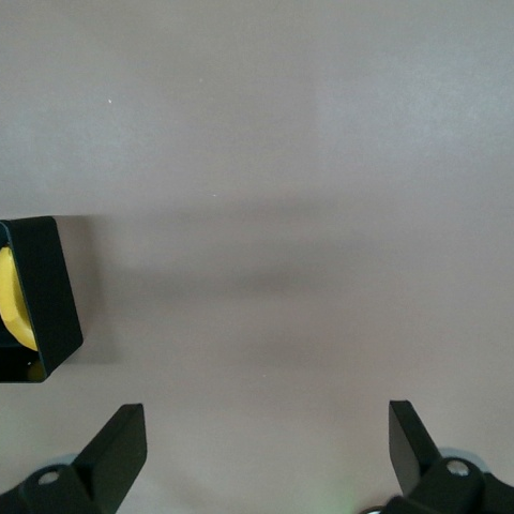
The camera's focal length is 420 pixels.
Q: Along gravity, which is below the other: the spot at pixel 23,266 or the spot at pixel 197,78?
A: the spot at pixel 197,78
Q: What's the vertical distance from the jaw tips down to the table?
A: 17.1 inches
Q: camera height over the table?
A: 22.6 inches
